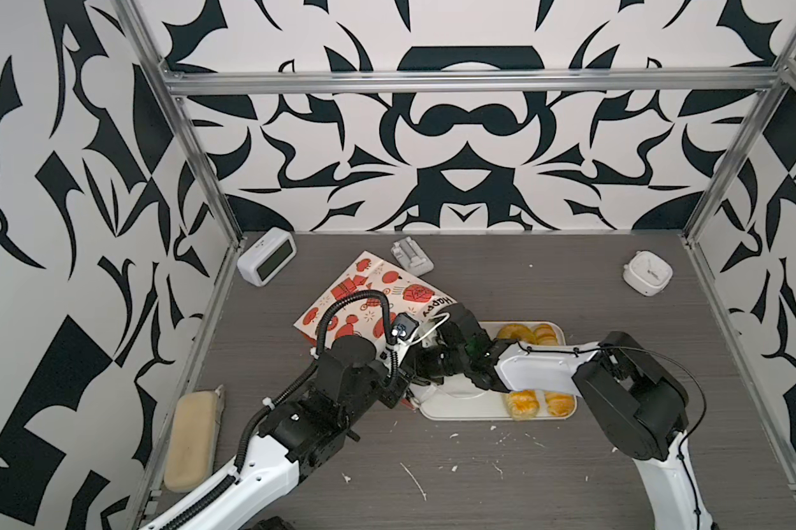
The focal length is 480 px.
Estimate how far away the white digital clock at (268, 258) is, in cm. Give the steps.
Endpoints: (245, 280), (290, 235)
True size: about 14.3 cm
Size in the image = sqrt((290 - 245)^2 + (280 - 235)^2) = 64 px
Distance from the camera = focal length * true size / size in the image = 480 * 14.3 / 64 = 107.2 cm
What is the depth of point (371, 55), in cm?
93.2
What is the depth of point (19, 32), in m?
0.702
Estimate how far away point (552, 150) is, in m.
1.102
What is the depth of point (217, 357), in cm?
102.9
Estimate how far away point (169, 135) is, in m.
1.023
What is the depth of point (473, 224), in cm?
125.6
